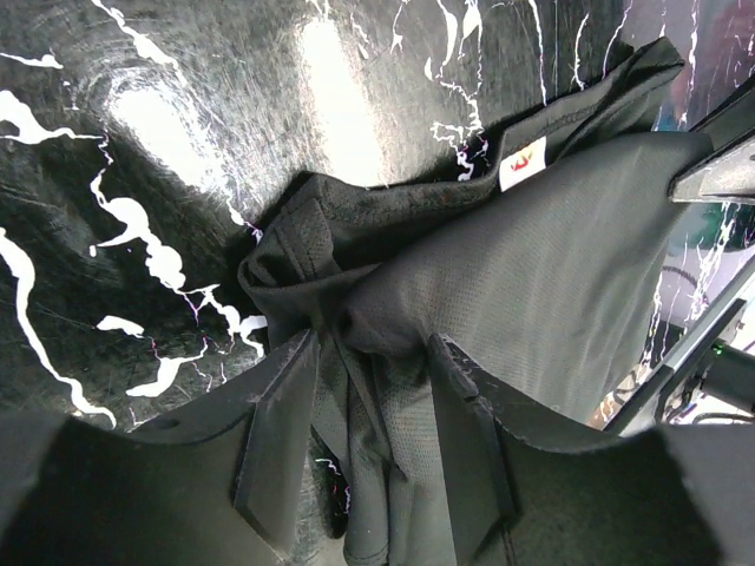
Question: With pixel columns counted from the left edge, is the black cloth at pixel 530,260's column minus the centre column positive or negative?
Answer: positive

Question: If the robot turned its wrist camera as little as possible so that the black cloth at pixel 530,260 just slipped out of view, would it turn left or right?
Answer: left

